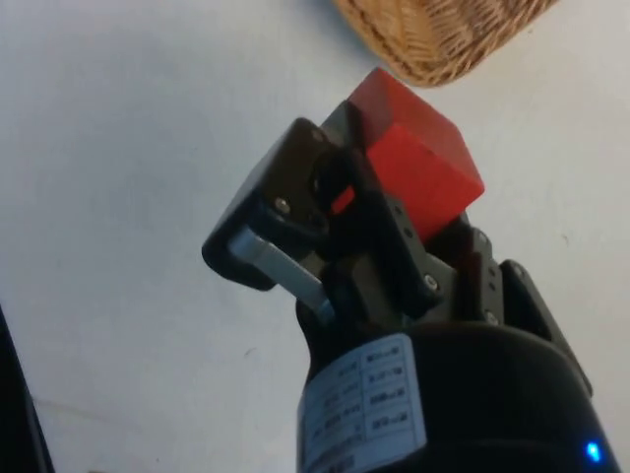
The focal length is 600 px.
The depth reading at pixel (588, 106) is 0.500 m.
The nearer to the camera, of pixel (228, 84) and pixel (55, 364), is pixel (228, 84).
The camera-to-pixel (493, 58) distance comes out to 0.468 m.
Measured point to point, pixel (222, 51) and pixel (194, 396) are 0.393 m apart.
